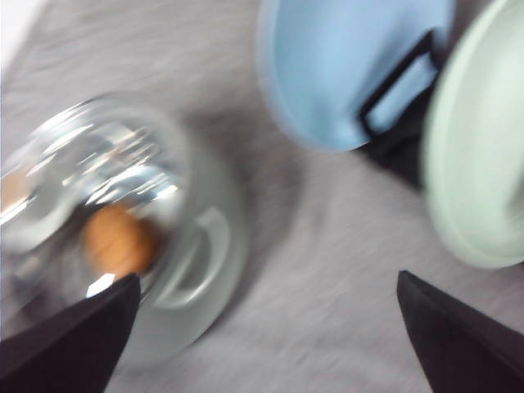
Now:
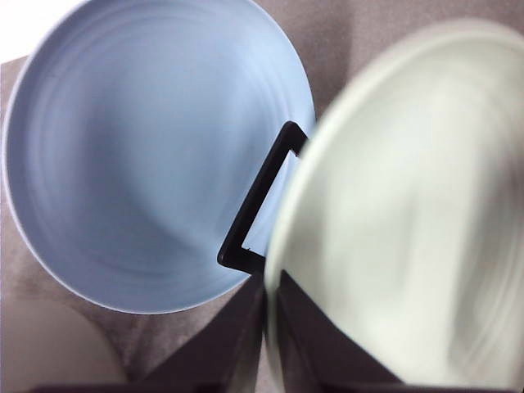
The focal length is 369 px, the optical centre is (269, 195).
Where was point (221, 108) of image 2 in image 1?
[380, 10]
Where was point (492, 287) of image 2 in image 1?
out of view
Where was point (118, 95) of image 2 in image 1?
out of view
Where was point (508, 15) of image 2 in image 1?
out of view
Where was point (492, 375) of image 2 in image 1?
out of view
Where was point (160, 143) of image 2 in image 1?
[336, 23]
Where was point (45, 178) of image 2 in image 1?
[277, 16]
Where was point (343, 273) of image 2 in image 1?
[474, 96]
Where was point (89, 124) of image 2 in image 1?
out of view
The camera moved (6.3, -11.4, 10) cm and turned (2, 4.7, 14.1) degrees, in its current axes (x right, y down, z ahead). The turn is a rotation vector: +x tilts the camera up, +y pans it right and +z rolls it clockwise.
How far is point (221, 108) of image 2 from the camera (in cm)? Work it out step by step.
Match in image 1: (380, 10)
Lens distortion: small
Without the rotation = (380, 10) rotated by (-2, -4.7, -14.1) degrees = (302, 12)
Shift in y = 12 − 108 = -96 px
Pixels from centre = 12 − 195 = -183 px
Depth = (focal length × move down − pixels from centre × move ahead) / shift = (369 × (-11.4) − (-183) × 10) / (-96) = (-4206.6 − (-1830)) / (-96) = -2376.6 / (-96) = 24.8 cm
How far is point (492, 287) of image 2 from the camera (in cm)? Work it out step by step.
Match in image 1: out of view, so can't triangulate
Depth ≈ 18.3 cm
